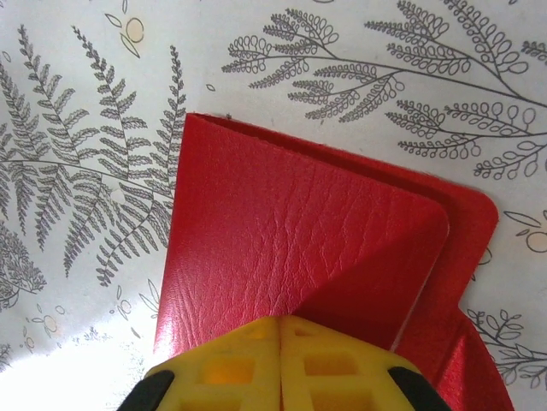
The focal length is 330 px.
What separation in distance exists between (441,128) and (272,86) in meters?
0.045

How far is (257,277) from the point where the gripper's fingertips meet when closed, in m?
0.016

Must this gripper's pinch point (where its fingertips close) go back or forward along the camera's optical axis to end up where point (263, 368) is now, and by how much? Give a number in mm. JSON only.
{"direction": "back", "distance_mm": 29}

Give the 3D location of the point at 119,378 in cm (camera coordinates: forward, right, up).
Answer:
(15.1, -7.2, -7.9)

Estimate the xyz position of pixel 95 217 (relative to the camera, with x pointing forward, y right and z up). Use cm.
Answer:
(13.4, -7.3, -0.5)

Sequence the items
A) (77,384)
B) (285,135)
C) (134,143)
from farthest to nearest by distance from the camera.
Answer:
(77,384) → (134,143) → (285,135)

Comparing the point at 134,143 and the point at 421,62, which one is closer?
the point at 421,62

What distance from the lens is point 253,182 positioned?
9.0 cm

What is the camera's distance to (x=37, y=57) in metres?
0.127

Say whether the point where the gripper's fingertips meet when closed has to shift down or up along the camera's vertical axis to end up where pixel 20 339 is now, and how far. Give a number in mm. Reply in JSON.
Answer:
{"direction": "down", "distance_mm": 37}

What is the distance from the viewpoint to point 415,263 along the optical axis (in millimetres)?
75

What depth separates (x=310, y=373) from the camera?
0.236ft

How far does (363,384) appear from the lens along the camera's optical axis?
59mm

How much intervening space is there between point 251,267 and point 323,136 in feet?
0.136

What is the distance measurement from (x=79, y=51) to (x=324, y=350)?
0.126 m

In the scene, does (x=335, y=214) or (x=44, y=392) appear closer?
(x=335, y=214)

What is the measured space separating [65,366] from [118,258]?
0.081 metres

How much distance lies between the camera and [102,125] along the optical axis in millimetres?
121

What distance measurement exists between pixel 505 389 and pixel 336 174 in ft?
0.221

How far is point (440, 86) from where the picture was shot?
0.254 ft

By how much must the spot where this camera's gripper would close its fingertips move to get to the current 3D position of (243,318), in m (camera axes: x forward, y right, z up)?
(0.007, -0.011, 0.002)

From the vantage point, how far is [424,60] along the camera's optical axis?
0.078 metres

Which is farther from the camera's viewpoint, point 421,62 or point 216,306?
point 216,306

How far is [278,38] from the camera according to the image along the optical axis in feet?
0.294

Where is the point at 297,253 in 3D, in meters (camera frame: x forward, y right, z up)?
(0.088, 0.006, -0.013)

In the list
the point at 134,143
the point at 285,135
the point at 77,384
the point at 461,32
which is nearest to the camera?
the point at 461,32
